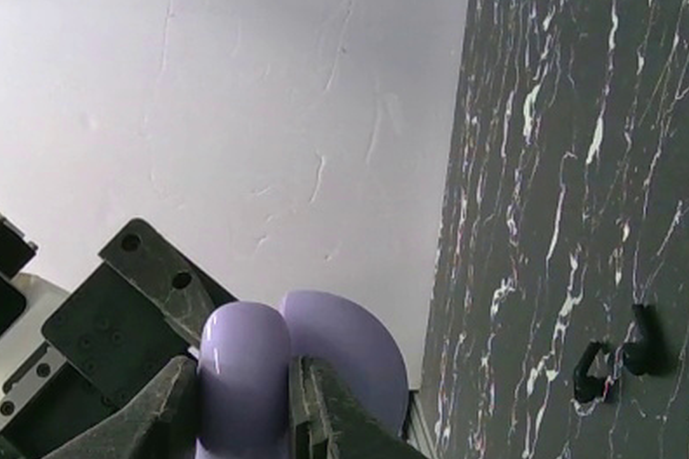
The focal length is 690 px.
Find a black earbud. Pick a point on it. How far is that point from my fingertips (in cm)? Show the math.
Where the fingertips would meet: pixel (245, 367), depth: about 14.9 cm
Black earbud: pixel (648, 353), depth: about 29.9 cm
Ahead = object depth - fingertip depth = 29.9 - 14.9 = 15.0 cm
Right of the fingertips: about 16.9 cm
Down from the fingertips: about 1.1 cm
Total distance = sqrt(ahead^2 + right^2 + down^2) = sqrt(15.0^2 + 16.9^2 + 1.1^2) = 22.6 cm
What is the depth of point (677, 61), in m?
0.299
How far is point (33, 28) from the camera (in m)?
0.759
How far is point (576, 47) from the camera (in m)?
0.416
